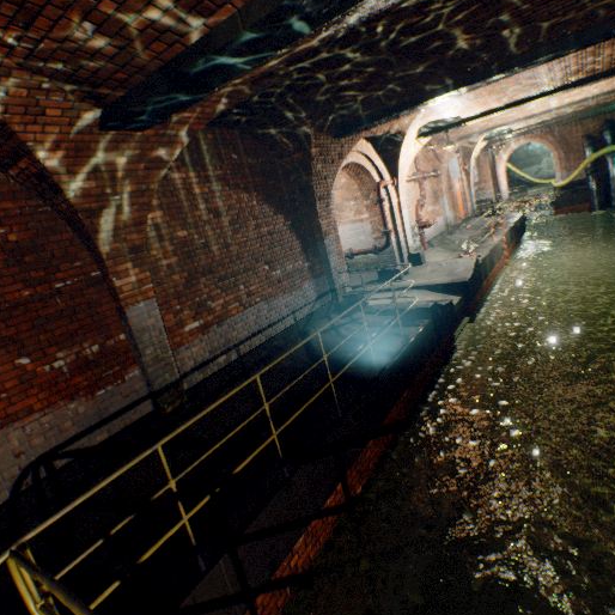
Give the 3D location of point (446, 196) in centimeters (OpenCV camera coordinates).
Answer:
(665, -530, 1763)

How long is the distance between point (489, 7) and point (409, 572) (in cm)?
875

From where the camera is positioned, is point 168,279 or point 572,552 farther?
point 572,552

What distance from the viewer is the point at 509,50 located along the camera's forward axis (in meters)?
5.52

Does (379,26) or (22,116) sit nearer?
(22,116)

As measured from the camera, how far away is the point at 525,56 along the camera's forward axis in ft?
18.6

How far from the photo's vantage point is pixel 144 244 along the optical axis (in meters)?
5.42

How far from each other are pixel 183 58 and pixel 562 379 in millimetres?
15413

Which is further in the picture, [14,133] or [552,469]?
[552,469]

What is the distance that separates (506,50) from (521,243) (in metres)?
15.9

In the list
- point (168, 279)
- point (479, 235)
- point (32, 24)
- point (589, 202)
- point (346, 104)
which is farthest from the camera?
point (589, 202)

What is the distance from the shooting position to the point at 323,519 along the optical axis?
5094 mm

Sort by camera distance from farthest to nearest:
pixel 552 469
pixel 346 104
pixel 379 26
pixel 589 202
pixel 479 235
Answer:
pixel 589 202 → pixel 479 235 → pixel 552 469 → pixel 346 104 → pixel 379 26

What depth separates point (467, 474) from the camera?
31.5 ft

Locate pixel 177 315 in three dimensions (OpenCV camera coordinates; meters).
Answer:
(-2.02, 0.10, 6.12)

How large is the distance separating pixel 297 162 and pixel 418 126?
16.5 feet

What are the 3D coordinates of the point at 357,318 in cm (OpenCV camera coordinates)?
(120, 24, 910)

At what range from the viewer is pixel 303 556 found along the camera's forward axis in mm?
4746

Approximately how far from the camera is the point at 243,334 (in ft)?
23.5

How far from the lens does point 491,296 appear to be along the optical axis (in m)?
13.6

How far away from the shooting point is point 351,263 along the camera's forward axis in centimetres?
1469

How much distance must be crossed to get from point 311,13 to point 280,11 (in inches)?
10.7

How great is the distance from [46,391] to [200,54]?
410 centimetres
